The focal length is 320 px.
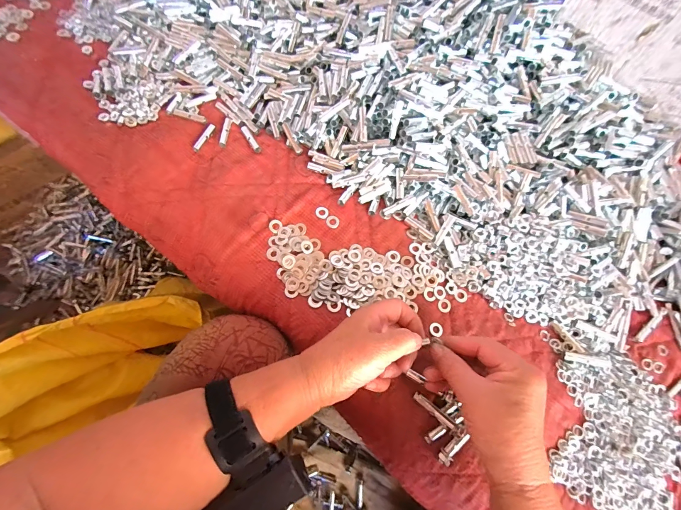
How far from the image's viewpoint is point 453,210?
0.416 metres

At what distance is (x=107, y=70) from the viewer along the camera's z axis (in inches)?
17.18

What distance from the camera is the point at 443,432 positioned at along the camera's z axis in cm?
32.8

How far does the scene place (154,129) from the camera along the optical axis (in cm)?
42.0

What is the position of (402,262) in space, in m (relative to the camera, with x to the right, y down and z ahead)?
(0.076, 0.009, 0.387)

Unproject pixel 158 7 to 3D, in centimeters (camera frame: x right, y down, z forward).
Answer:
(-25.7, -35.0, 45.1)

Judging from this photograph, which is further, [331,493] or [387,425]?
[331,493]

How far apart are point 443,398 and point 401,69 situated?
398 millimetres

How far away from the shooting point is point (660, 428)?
34.2 cm

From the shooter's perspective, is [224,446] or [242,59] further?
[242,59]

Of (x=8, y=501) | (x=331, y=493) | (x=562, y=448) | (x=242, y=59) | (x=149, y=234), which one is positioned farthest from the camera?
(x=331, y=493)

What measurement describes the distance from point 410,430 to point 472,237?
0.766 feet

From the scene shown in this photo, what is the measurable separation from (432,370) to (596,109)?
15.34 inches

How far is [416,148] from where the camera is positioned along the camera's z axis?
39.2cm

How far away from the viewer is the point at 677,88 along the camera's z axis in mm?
395

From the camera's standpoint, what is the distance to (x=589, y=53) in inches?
16.39

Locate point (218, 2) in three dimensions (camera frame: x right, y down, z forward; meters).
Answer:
(-0.173, -0.359, 0.454)

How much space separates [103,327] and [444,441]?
0.447 metres

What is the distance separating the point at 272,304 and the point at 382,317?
0.414 feet

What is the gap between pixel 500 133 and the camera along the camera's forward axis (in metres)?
0.417

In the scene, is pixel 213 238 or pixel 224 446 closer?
pixel 224 446

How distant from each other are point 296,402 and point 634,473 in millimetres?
351

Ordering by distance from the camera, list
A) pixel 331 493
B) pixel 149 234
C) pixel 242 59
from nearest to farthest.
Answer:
pixel 149 234, pixel 242 59, pixel 331 493
